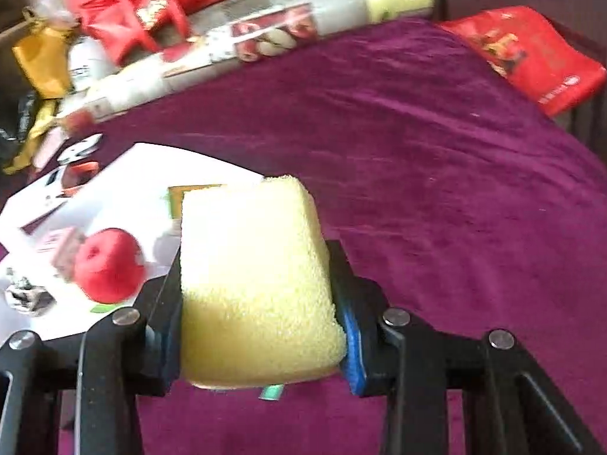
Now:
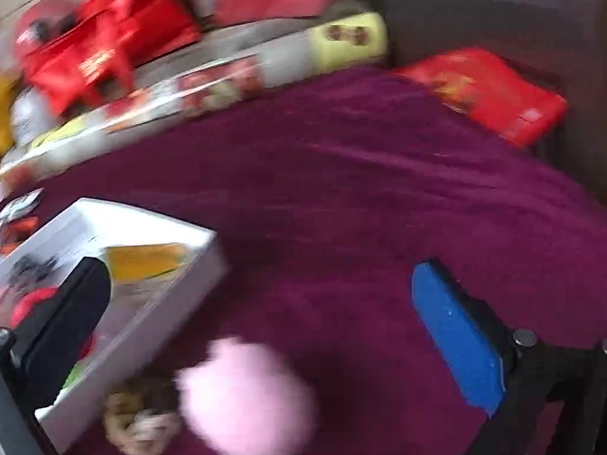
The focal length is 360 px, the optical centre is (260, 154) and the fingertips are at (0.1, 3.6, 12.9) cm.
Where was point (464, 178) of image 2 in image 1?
[490, 139]
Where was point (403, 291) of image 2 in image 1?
[422, 239]
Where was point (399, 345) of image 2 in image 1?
[413, 289]
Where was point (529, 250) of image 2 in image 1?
[538, 217]
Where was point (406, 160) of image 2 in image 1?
[439, 116]
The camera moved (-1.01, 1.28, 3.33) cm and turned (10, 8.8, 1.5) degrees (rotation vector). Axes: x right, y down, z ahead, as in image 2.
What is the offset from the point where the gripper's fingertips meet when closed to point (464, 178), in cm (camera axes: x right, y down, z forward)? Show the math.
In image 1: (490, 139)
Lens distortion: too large to triangulate
Depth ~ 27.5 cm
Right of the camera ~ 17.7 cm
Down from the camera ~ 2.1 cm
From the fingertips = (right, down, depth) - fingertips = (17.7, 2.1, 27.5) - (0.1, 3.6, 12.9) = (17.6, -1.5, 14.6) cm
Between the fingers? no
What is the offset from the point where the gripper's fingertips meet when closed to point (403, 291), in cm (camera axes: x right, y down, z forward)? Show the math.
In image 1: (422, 239)
Lens distortion: large, but it has little effect on this depth
Without the rotation = (422, 239) rotated by (-10, -8.8, -1.5) degrees = (369, 298)
Disparity in x = 369 - 403 = -34 px
Pixels from centre = 369 - 260 = 109 px
Depth = (focal length * move right - pixels from centre * move ahead) / disparity = (360 * (-1.01) - 109 * 3.33) / (-34) = (-363.6 - 362.97) / (-34) = -726.57 / (-34) = 21.4 cm
Right of the camera ~ 9.5 cm
Down from the camera ~ 9.2 cm
From the fingertips = (right, down, depth) - fingertips = (9.5, 9.2, 21.4) - (0.1, 3.6, 12.9) = (9.4, 5.6, 8.5) cm
Between the fingers? no
